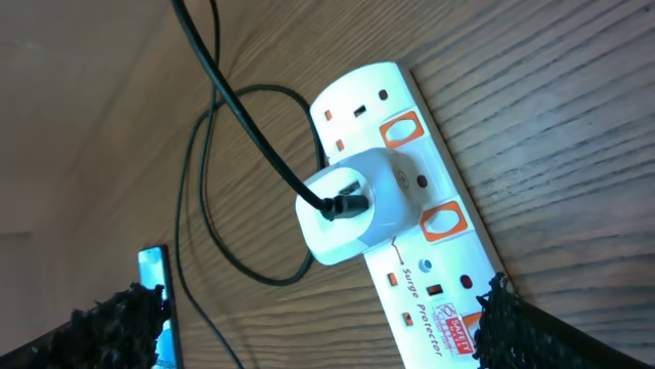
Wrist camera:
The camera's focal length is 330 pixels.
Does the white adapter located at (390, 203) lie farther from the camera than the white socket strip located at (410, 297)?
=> Nope.
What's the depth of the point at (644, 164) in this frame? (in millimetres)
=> 140mm.
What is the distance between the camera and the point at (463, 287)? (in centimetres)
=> 16.5cm.
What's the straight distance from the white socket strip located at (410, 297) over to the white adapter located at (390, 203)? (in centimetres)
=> 6.1cm.
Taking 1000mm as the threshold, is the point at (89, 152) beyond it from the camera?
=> Nope.
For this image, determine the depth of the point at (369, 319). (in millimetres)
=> 229mm.
